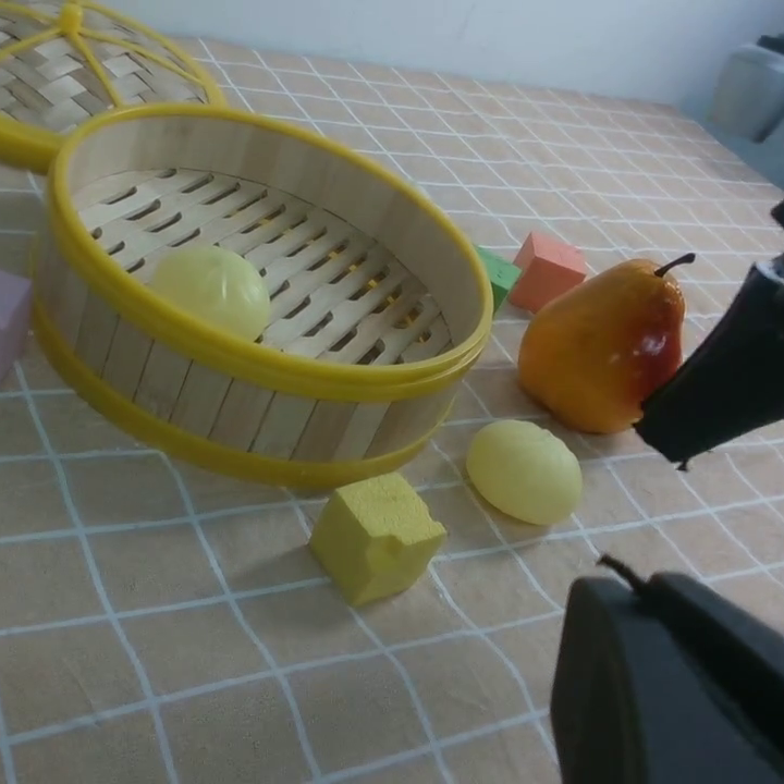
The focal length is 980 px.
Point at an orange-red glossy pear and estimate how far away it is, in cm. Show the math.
Location: (596, 342)
Edges: (591, 434), (609, 269)
Size in the image = sqrt((609 - 591)^2 + (434 - 269)^2) = 166 px
Actual size: about 8.7 cm
Depth = focal length * actual size / size in the image = 980 * 8.7 / 166 = 51.4 cm
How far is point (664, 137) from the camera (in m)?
1.05
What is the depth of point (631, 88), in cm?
109.5
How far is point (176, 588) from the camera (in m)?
0.38
